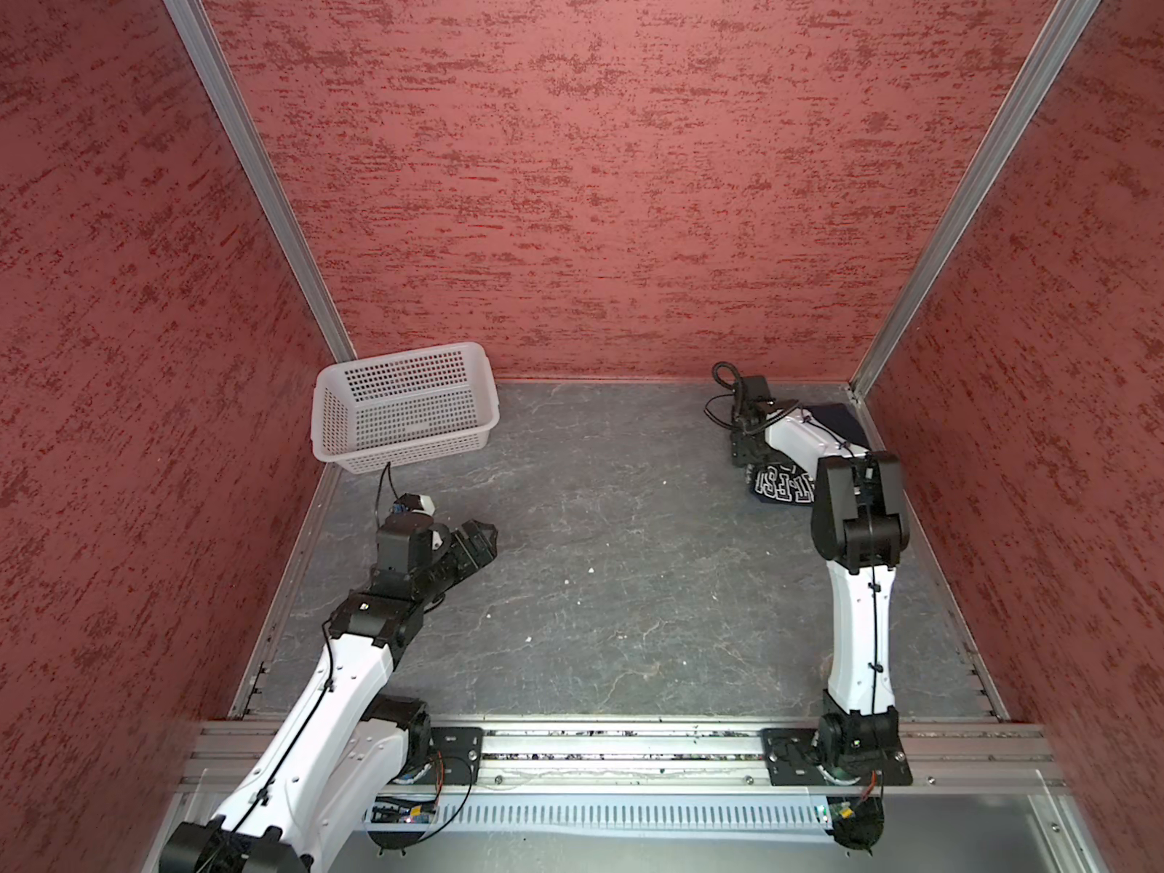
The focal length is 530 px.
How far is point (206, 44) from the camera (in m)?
0.740
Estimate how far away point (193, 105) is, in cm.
75.7
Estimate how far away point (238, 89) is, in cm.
80.3
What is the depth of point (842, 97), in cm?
80.8
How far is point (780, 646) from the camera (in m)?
0.867
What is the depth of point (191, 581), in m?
0.748
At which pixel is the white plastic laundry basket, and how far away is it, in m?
(375, 412), 1.168 m
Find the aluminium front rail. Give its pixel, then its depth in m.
(558, 758), 0.764 m
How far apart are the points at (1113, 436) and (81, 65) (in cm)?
131.7
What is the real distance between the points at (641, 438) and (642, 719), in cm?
54.4
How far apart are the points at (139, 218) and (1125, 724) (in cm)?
138.8
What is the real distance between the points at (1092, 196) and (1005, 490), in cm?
43.7
